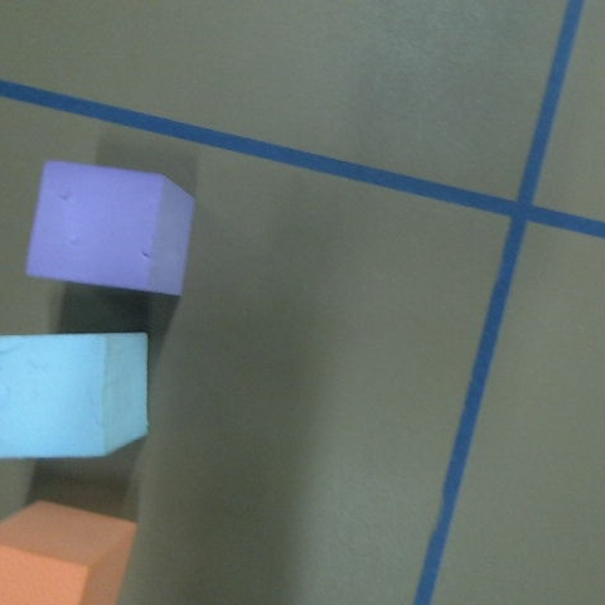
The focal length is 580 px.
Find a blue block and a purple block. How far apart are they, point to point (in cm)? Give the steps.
Blue block: at (67, 393), depth ≈ 28.3 cm
Purple block: at (111, 226), depth ≈ 29.1 cm
Offset across the image ≈ 8.5 cm
Depth offset = 29.1 − 28.3 = 0.8 cm
Distance = √(offset across the image² + depth offset²) = √(8.5² + 0.8²) = 8.5 cm
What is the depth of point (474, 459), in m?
0.360
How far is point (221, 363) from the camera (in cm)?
35.5
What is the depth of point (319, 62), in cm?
35.7
